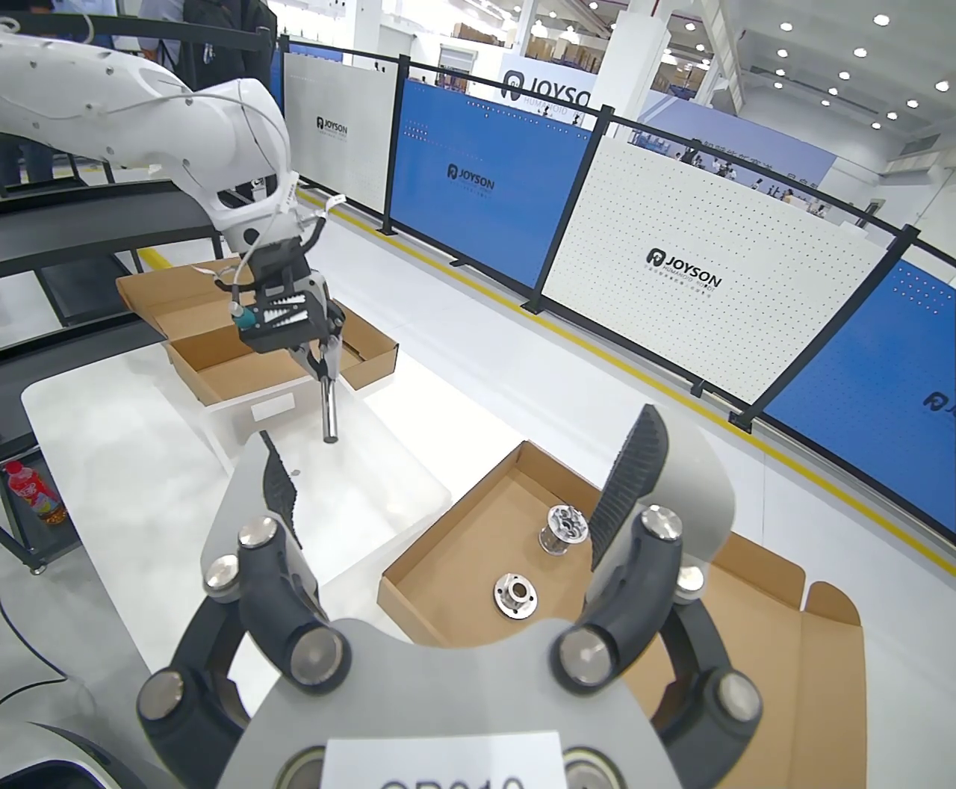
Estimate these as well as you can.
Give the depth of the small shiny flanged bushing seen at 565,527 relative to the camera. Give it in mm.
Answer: 496mm
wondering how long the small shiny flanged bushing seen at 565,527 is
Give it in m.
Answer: 0.072m
